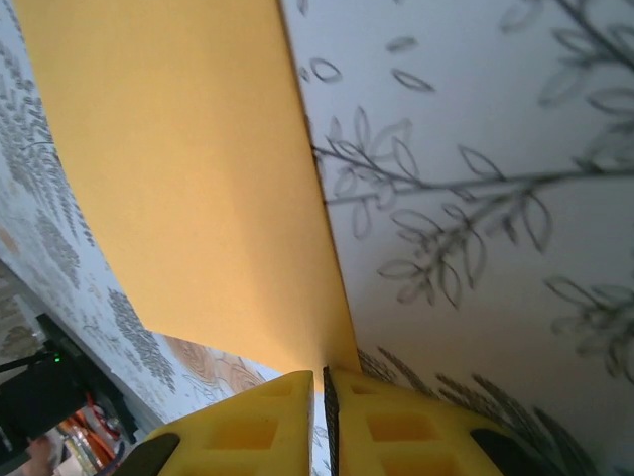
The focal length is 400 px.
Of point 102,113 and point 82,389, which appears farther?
point 82,389

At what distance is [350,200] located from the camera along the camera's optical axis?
65 mm

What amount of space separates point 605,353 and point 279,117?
0.191 feet

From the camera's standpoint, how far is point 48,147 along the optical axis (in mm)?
162

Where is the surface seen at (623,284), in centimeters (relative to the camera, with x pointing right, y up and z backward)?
(3.4, -0.5, -4.3)

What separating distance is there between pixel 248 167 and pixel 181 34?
0.092ft

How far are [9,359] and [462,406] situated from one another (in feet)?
2.608

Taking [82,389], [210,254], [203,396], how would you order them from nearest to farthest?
[210,254], [203,396], [82,389]

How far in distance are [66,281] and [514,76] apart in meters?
0.306

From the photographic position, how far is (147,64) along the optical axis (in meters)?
0.088

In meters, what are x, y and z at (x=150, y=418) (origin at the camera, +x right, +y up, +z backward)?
(-0.122, -0.132, -0.288)

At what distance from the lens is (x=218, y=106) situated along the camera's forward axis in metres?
0.078

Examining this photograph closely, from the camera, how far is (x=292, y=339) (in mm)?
100

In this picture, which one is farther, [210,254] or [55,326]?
[55,326]

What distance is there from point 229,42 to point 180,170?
0.133 feet

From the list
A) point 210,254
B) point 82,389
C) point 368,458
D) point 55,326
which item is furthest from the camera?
point 55,326

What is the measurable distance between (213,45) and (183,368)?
14.3 cm

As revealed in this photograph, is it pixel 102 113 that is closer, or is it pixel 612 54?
pixel 612 54

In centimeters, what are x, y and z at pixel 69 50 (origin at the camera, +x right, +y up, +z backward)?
(-7.0, 5.3, -11.0)

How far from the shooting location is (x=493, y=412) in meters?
0.065

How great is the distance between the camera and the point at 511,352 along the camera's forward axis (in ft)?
0.188

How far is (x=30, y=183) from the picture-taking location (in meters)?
0.212

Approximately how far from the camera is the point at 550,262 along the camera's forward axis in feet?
0.157
